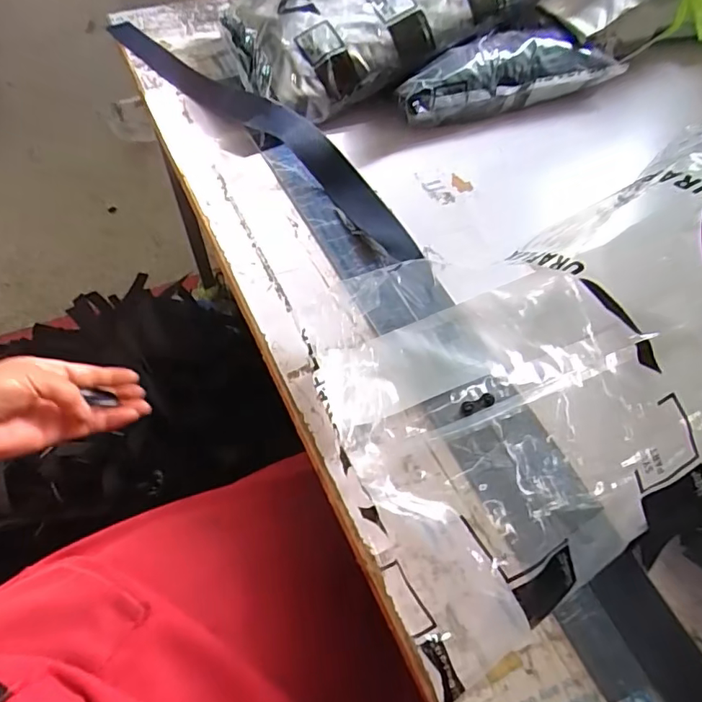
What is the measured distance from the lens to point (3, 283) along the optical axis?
136.0 centimetres

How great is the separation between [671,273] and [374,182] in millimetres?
294

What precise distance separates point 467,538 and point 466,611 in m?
0.045

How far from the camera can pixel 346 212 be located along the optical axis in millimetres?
525

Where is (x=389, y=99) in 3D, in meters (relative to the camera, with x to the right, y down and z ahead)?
(0.044, -0.284, 0.590)

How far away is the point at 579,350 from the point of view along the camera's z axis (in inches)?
17.28

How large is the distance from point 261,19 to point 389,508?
0.577 meters

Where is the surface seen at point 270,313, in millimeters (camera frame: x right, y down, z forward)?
(-70, -33, 453)

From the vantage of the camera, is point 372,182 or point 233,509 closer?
point 233,509

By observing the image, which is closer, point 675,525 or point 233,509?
point 675,525

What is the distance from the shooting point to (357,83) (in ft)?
1.898

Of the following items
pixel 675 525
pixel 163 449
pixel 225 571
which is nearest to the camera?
pixel 675 525

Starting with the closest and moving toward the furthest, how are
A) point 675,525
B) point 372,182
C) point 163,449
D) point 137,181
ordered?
1. point 675,525
2. point 372,182
3. point 163,449
4. point 137,181

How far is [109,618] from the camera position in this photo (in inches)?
13.13

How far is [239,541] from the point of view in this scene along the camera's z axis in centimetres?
40.4

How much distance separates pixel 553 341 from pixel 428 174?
9.20 inches

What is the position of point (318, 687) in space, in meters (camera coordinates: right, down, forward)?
(-0.024, 0.250, 0.388)

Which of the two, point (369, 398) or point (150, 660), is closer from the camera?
point (150, 660)

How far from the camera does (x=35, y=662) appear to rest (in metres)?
0.306

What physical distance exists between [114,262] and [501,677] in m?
1.377

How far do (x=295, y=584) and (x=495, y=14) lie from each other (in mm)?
617

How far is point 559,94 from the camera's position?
2.057 feet

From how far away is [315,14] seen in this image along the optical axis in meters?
0.576
